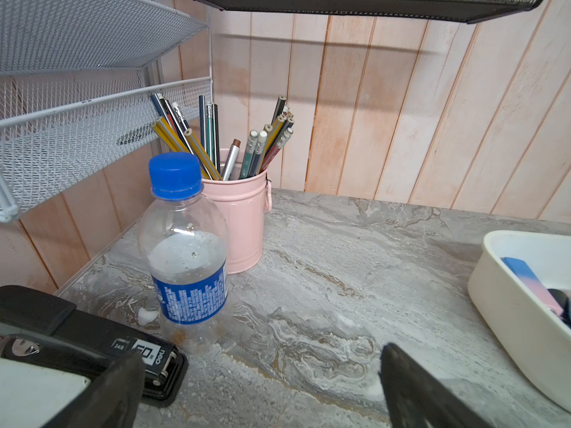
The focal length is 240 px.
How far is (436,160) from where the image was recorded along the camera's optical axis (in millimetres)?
452

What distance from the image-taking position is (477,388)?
211 millimetres

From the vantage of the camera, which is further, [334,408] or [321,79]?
[321,79]

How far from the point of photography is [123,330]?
0.552 feet

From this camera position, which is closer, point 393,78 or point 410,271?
point 410,271

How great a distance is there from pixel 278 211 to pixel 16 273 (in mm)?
341

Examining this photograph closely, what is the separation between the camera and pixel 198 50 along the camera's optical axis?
0.403 m

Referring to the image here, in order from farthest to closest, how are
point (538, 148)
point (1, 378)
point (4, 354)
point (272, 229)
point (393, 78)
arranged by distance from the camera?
point (538, 148), point (393, 78), point (272, 229), point (4, 354), point (1, 378)

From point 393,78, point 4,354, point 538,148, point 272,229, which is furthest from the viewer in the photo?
point 538,148

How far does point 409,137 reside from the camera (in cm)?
43.9

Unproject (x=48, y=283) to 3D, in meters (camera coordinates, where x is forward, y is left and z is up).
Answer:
(0.277, 0.303, -0.083)

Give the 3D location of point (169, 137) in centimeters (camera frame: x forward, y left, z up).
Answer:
(19.5, 9.9, 6.0)

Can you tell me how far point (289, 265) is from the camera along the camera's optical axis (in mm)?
305

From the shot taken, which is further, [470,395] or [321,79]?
[321,79]

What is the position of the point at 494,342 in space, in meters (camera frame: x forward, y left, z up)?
(0.249, -0.199, -0.116)

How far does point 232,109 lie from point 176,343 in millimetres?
373

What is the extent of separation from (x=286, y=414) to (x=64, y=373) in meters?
0.167

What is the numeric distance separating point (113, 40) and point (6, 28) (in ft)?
0.315

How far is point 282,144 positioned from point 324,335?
0.572ft

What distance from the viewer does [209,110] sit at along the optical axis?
0.281 metres

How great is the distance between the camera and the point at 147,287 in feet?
0.822

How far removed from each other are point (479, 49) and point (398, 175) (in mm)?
192

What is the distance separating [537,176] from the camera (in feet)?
1.473
